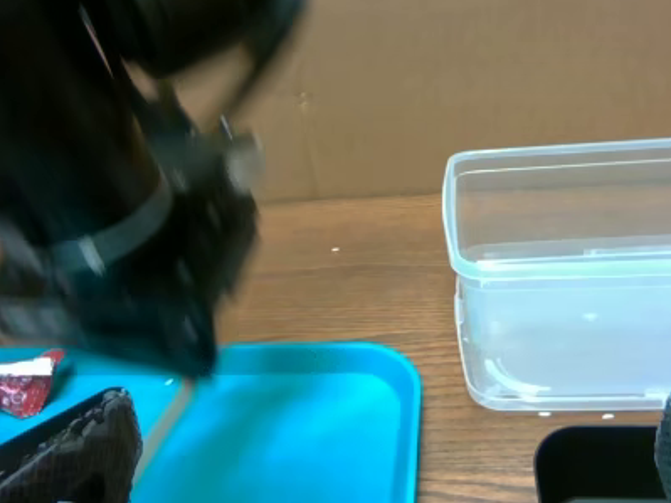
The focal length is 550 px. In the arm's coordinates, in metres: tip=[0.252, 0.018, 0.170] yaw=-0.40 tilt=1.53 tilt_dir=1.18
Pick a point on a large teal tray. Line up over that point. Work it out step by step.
Large teal tray: at (290, 448)
Going straight down, the gripper lands: below the image
Offset right in the image: about -0.082 m
Offset up in the image: about 0.158 m
Image right, in the arm's axes = (cos(yaw), sin(yaw)) = (cos(-0.40), sin(-0.40)) = (0.921, -0.389)
Image up, in the arm's axes = (-sin(yaw), cos(yaw)) = (0.389, 0.921)
Move = offset right * image right + offset up * image up = -0.082 * (0.921, -0.389) + 0.158 * (0.389, 0.921) = (-0.014, 0.177) m
New position = tip + move = (0.252, 0.018) + (-0.014, 0.177) = (0.238, 0.195) m
Length of the move = sqrt((-0.014)^2 + 0.177^2) = 0.178 m
Lined up before moving (within 0.02 m)? 0.178 >= 0.02, so no
